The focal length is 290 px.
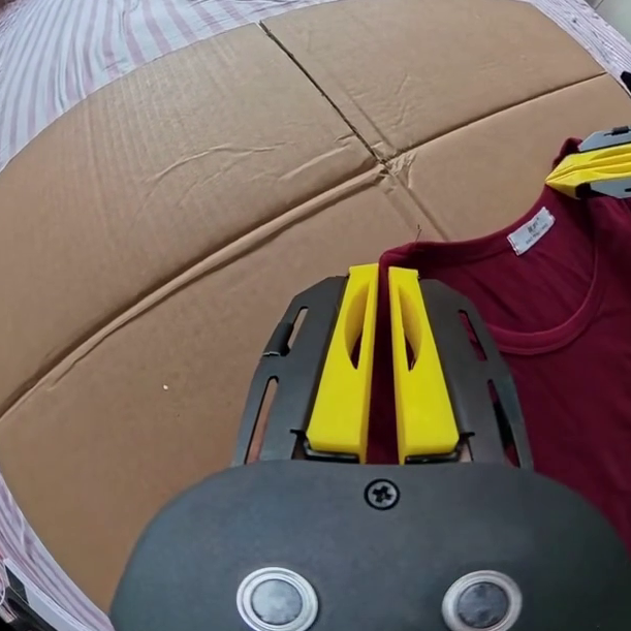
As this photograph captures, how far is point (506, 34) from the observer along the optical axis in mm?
283

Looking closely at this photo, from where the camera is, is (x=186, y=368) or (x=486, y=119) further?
(x=486, y=119)

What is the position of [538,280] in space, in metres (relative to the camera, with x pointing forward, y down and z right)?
(0.229, -0.028, 0.216)

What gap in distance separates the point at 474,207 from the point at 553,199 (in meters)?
0.114

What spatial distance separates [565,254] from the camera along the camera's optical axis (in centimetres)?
23.2

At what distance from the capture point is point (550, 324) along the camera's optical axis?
22.4 cm

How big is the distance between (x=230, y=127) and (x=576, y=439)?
0.477m

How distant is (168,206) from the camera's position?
23.3 centimetres

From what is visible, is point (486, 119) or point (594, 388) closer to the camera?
point (594, 388)

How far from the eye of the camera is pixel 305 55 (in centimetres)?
25.6

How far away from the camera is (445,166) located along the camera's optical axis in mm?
248

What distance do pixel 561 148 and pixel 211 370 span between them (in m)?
0.468

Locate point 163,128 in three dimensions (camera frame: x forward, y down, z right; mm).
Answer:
(241, -179, -165)

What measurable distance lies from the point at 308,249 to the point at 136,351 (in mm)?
166

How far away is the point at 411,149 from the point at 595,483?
0.437m

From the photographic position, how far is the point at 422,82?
0.847 feet

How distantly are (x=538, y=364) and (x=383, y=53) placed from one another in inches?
15.84

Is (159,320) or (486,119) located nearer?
(159,320)

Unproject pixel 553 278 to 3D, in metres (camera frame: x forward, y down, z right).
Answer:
(0.229, -0.030, 0.238)

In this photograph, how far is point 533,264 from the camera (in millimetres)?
231

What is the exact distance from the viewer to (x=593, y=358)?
0.220 meters
